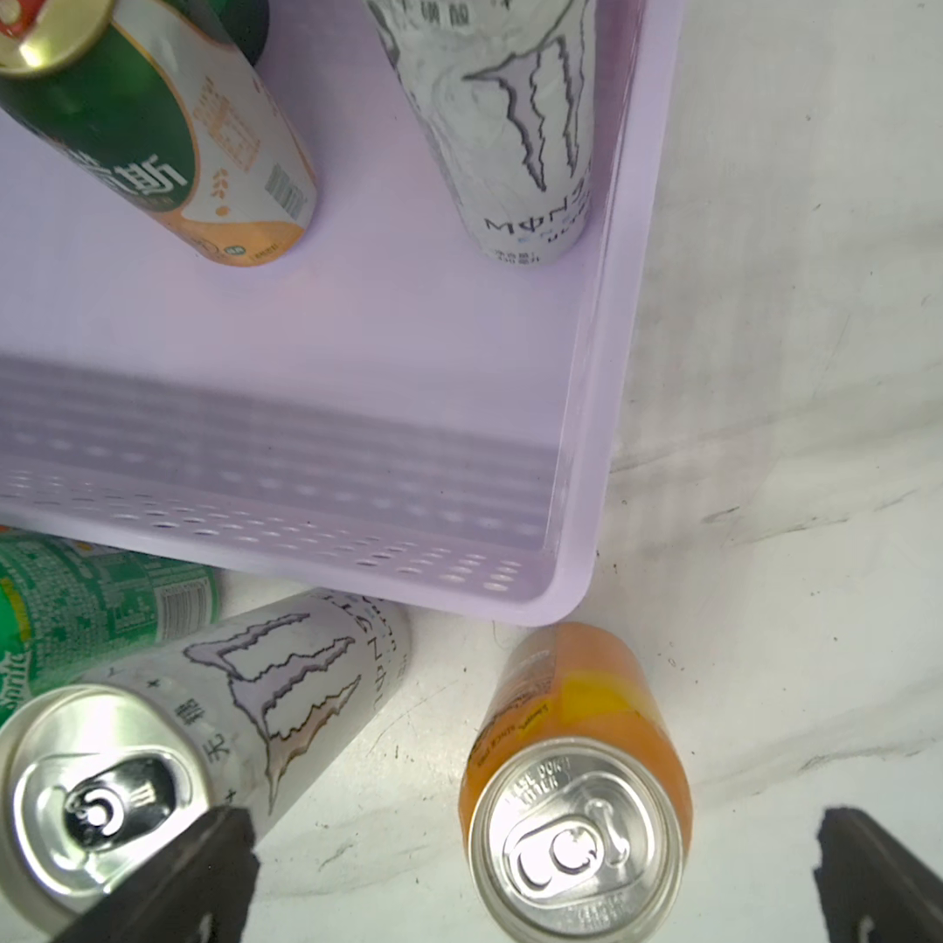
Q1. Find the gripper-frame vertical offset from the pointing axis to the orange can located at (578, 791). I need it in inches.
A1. The gripper should go 1.5 in down.

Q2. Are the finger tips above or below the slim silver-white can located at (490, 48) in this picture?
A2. In the picture, the finger tips are below the slim silver-white can located at (490, 48).

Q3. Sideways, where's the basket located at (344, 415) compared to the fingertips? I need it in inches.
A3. Should be 3.5 in to the left.

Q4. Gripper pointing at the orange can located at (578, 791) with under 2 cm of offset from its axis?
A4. No

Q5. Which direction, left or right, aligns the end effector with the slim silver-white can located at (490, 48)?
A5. Looks like left.

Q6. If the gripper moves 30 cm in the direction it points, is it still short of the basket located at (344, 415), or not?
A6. No

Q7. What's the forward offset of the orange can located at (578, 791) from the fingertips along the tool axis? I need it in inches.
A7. That'd be 1.6 in.

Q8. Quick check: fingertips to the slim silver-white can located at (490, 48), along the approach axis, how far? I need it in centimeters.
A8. 9.8 cm.

